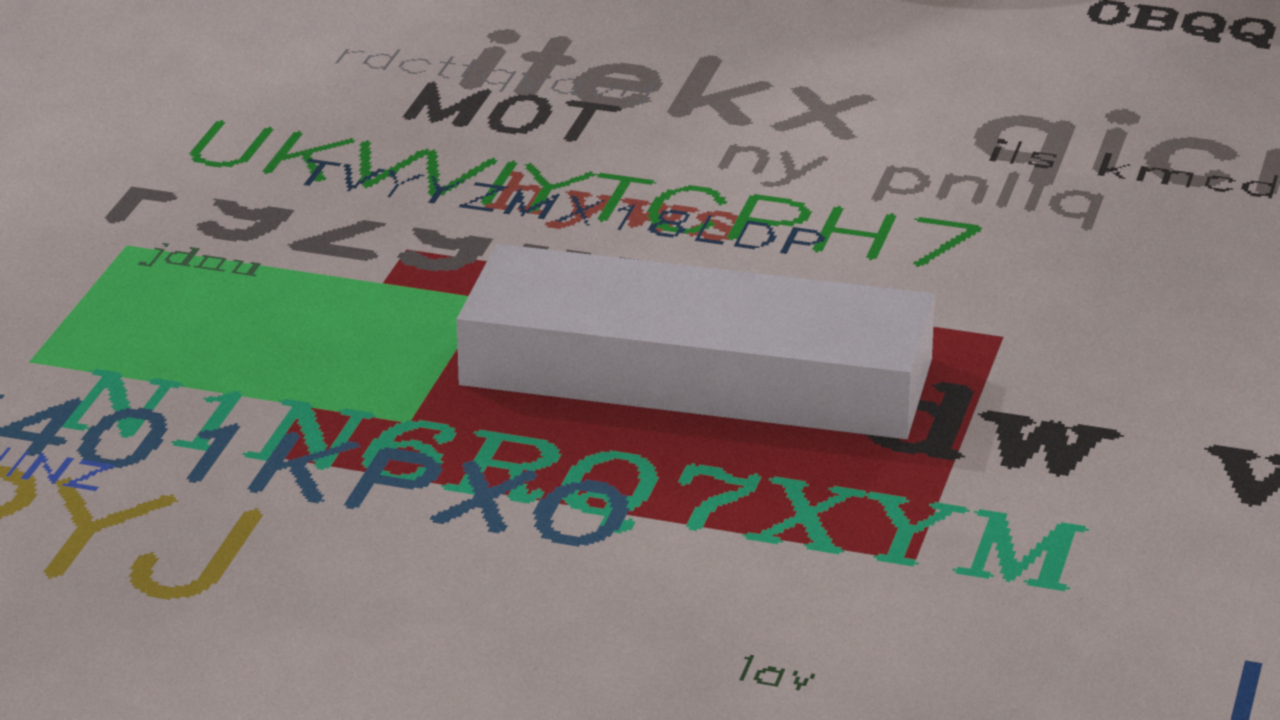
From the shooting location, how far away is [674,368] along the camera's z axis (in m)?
0.658

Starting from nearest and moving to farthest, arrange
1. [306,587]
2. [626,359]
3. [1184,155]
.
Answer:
1. [306,587]
2. [626,359]
3. [1184,155]

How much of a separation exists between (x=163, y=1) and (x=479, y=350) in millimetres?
187

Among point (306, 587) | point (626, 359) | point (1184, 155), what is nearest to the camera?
point (306, 587)

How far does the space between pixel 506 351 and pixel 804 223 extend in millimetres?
88

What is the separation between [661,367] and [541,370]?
0.078ft

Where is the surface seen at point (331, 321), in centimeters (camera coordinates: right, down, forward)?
(-6.1, -0.8, 69.2)

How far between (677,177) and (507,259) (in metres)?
0.070

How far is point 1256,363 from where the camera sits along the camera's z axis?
67.7 cm

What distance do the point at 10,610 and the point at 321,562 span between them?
0.055 m

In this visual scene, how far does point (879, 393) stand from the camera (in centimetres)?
65.1

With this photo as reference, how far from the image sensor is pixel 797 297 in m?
0.670

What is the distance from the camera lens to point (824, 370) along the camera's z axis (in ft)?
2.136

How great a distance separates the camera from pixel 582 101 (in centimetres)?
77.1

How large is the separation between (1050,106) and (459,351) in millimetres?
169

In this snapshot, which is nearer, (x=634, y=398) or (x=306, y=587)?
(x=306, y=587)

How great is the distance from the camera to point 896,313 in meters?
0.665

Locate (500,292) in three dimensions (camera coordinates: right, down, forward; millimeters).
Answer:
(-27, -13, 672)

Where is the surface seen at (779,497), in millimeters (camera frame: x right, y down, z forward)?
(25, 25, 638)

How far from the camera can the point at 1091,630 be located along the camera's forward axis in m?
0.603

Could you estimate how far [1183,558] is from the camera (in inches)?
24.47

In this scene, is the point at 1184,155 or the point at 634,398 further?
the point at 1184,155

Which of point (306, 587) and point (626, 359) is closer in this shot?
point (306, 587)
